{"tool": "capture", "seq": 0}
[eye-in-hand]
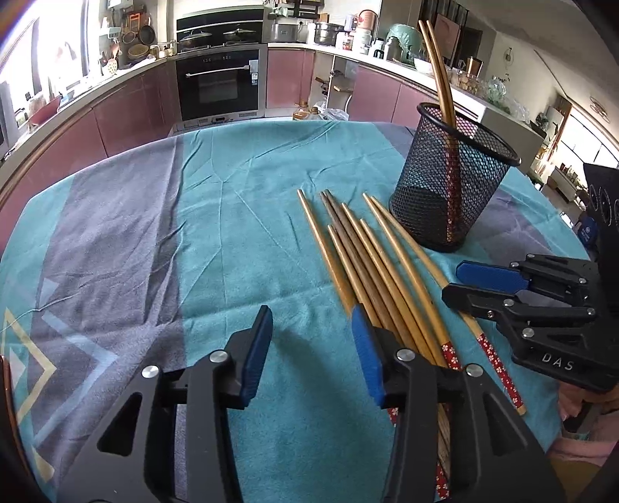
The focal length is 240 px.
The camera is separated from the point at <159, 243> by 14.9 centimetres.
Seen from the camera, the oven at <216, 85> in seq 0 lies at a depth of 164.5 centimetres.
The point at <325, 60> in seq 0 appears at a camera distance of 137.4 centimetres.
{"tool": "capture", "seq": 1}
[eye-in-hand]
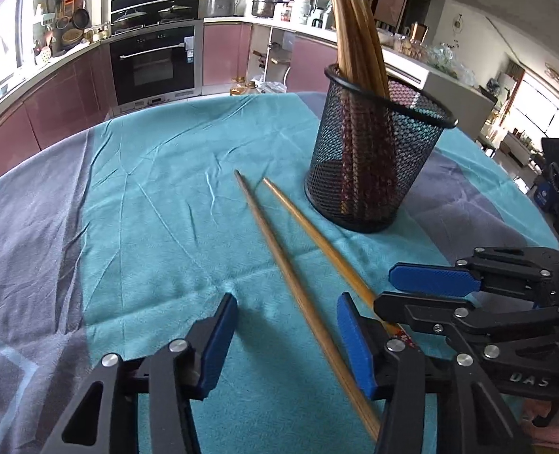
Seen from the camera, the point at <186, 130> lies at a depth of 22.3 centimetres.
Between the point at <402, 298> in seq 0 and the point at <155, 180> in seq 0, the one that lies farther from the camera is the point at <155, 180> in seq 0.
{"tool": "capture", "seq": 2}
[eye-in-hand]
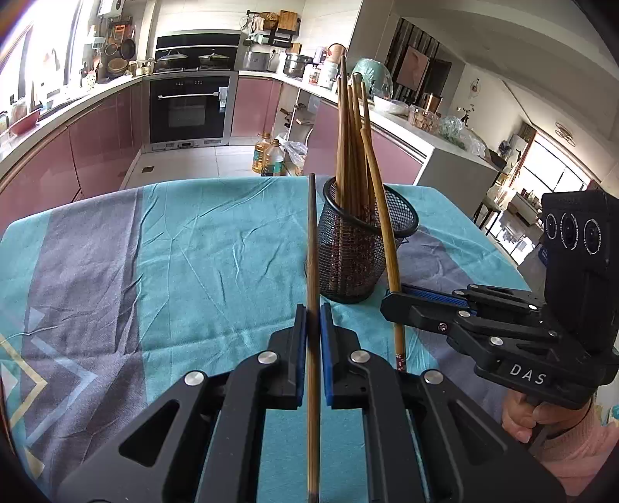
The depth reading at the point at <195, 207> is 27.2 centimetres.
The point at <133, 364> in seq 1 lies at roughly 6.4 centimetres from the camera.
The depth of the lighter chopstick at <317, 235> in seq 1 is 15.7 centimetres.
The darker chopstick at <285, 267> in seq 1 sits 13.9 centimetres from the camera.
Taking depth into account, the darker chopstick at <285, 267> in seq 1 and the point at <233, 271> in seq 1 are 3.0 centimetres apart.
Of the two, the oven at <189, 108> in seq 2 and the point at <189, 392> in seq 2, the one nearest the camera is the point at <189, 392> in seq 2.
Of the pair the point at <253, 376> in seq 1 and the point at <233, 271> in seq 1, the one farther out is the point at <233, 271> in seq 1.
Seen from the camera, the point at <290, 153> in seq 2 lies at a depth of 161.5 centimetres.
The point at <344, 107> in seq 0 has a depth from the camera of 142.8 centimetres.
